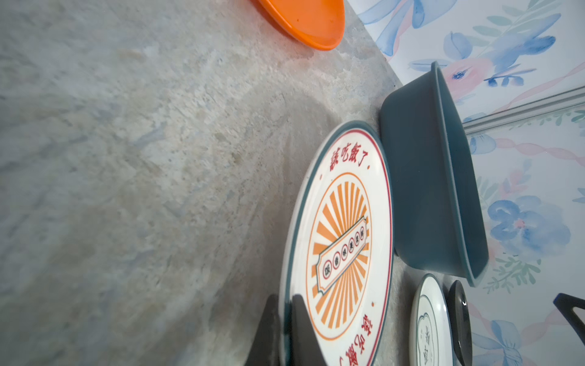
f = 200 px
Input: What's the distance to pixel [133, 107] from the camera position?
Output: Somewhere near 3.4 in.
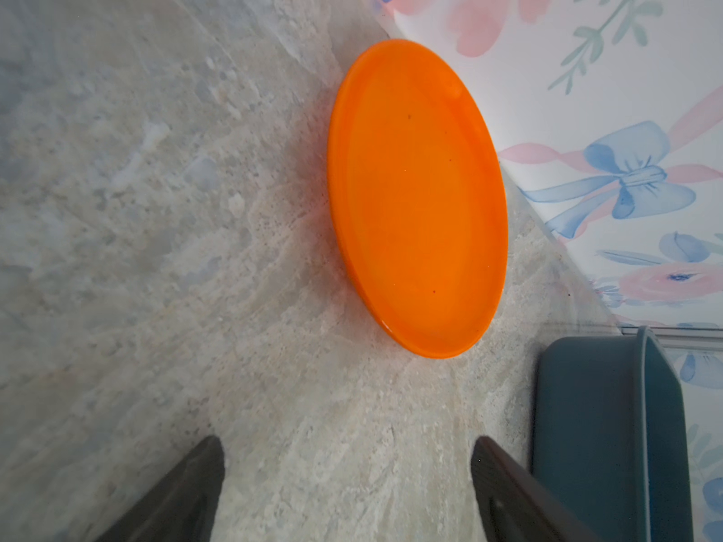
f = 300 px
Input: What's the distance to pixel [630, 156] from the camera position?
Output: Somewhere near 10.7 in.
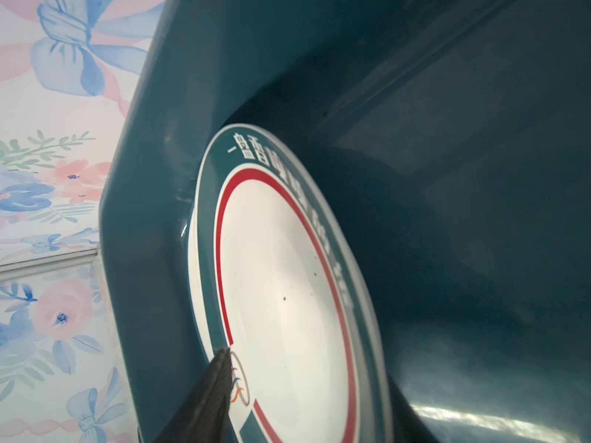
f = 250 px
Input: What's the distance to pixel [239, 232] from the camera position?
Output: Somewhere near 5.7 in.
